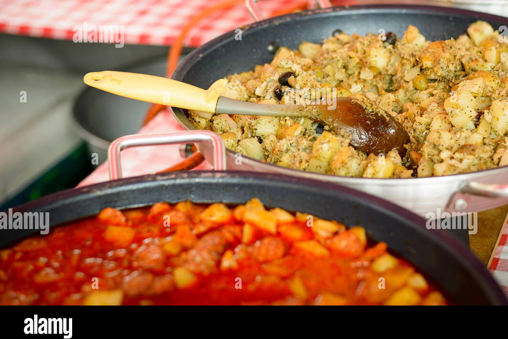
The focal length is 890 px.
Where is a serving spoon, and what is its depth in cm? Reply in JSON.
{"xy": [215, 103], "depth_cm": 87.4}
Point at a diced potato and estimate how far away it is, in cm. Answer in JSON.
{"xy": [104, 298], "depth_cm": 71.6}
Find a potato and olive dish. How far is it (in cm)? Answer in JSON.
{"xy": [421, 95], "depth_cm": 96.1}
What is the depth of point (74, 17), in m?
1.557
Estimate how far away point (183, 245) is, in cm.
76.6
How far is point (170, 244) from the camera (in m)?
0.763
